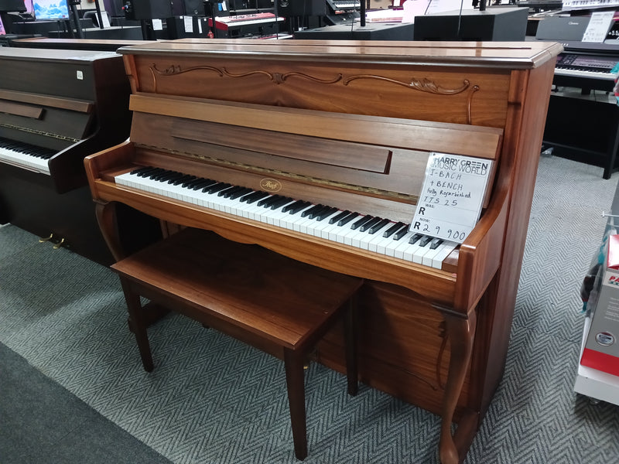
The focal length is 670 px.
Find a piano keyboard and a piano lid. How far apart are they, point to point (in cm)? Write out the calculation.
Piano keyboard: at (293, 215), depth ≈ 215.6 cm
Piano lid: at (362, 51), depth ≈ 212.0 cm
Offset in the image plane ≈ 55.9 cm
Depth offset = 215.6 − 212.0 = 3.6 cm
Distance = √(offset in the image plane² + depth offset²) = √(55.9² + 3.6²) = 56.0 cm
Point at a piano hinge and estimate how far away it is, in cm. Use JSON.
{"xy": [294, 176], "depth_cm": 227.2}
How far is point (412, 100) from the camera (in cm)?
203.4
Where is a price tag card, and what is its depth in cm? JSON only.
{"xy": [451, 196], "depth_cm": 194.4}
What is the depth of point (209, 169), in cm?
248.8
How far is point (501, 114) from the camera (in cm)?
190.6
